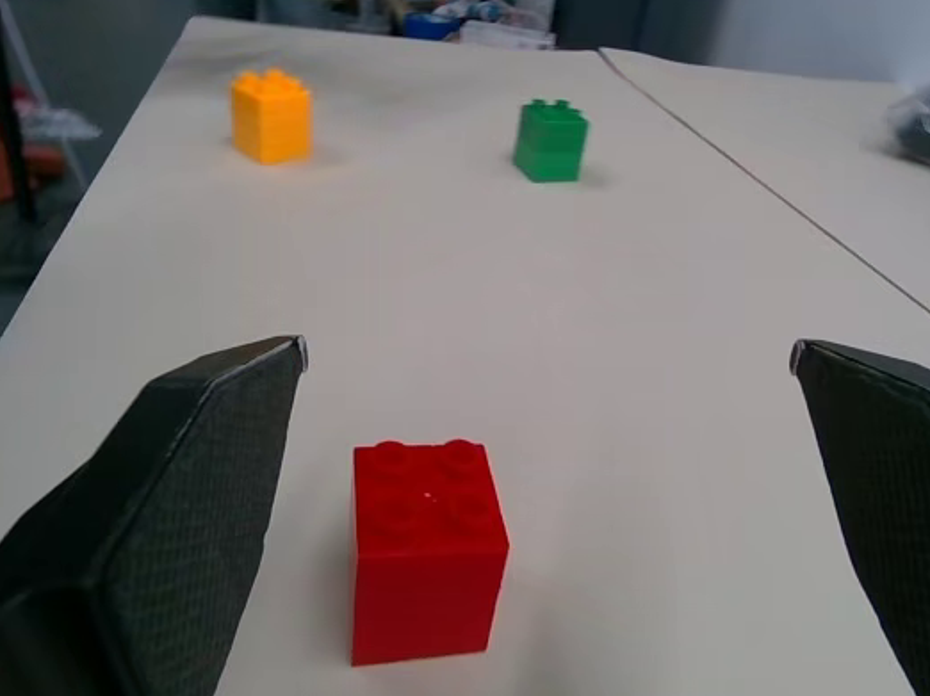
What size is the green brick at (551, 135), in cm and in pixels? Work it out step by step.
Actual size ≈ 4.7 cm
Edge pixels: (545, 180), (557, 101)
Size in pixels = sqrt((557 - 545)^2 + (180 - 101)^2) = 80 px
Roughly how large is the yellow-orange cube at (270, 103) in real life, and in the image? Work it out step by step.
Actual size ≈ 4.8 cm
Edge pixels: (270, 70), (270, 162)
Size in pixels = 162 - 70 = 92 px
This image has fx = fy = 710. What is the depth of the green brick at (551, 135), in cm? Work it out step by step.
Depth = focal length * actual size / size in pixels = 710 * 4.7 / 80 = 41.7 cm
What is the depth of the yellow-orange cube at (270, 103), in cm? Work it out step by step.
Depth = focal length * actual size / size in pixels = 710 * 4.8 / 92 = 37.0 cm
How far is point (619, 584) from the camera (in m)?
0.180
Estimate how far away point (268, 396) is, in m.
0.086
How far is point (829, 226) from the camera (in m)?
0.421
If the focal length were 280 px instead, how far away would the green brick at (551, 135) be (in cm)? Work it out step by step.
Depth = focal length * actual size / size in pixels = 280 * 4.7 / 80 = 16.4 cm
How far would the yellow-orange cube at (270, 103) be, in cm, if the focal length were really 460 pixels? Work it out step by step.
Depth = focal length * actual size / size in pixels = 460 * 4.8 / 92 = 24.0 cm
